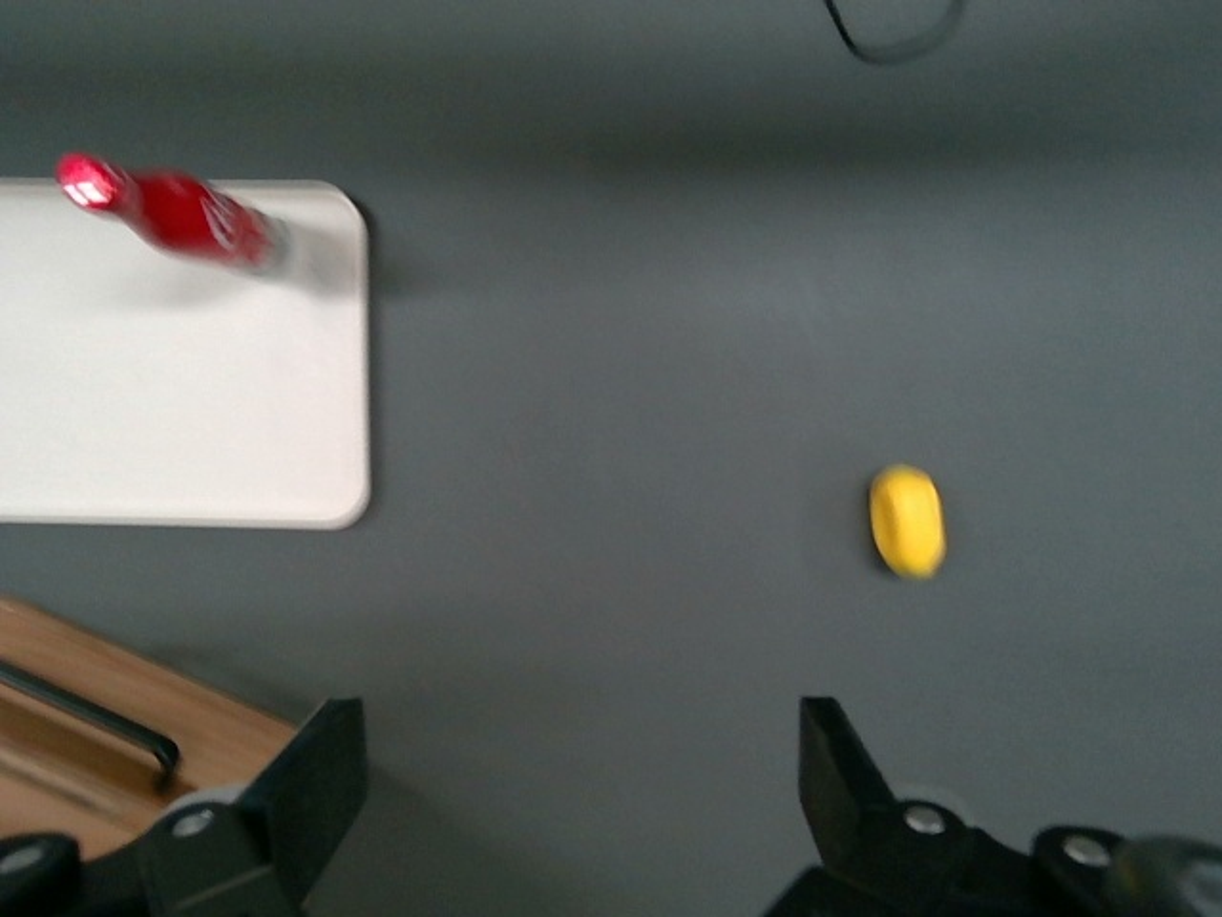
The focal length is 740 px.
wondering how long the bottle is 6.3 in
Please report the distance between the lens and the bottle. 18.1 in
Quick check: the bottle wider than 3 in? no
